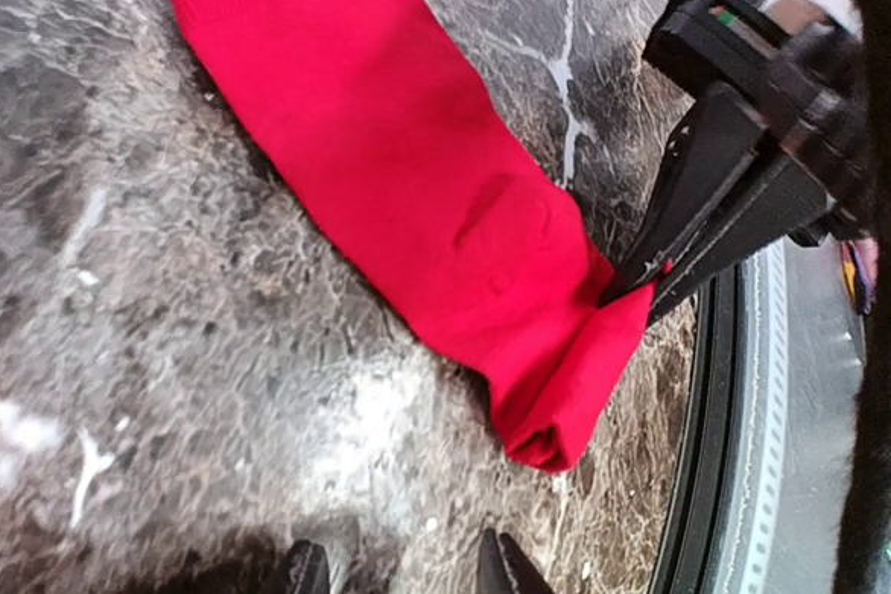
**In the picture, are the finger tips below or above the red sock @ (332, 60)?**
below

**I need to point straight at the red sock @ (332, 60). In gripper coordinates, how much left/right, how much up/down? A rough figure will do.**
left: 0.02 m / up: 0.09 m

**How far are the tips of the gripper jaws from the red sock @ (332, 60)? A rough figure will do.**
0.12 m

